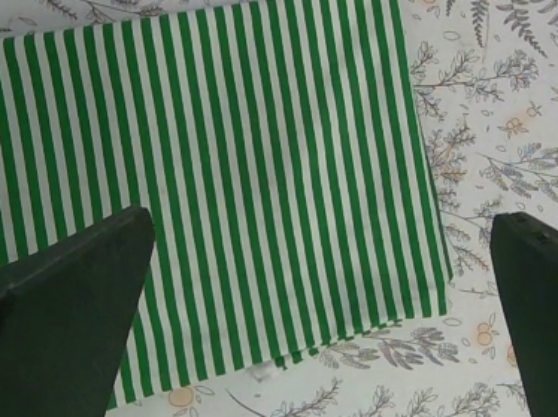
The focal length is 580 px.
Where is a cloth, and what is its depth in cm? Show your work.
Location: (255, 121)
Opposite edges: (123, 23), (176, 387)
Size in pixels = √((176 − 123)² + (387 − 23)²) = 368 px
Physical size ≈ 19.0 cm
Distance from the camera = focal length × physical size / size in pixels = 580 × 19.0 / 368 = 29.9 cm
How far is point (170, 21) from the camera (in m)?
0.304
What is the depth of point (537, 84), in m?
0.356
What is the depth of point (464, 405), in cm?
34.1
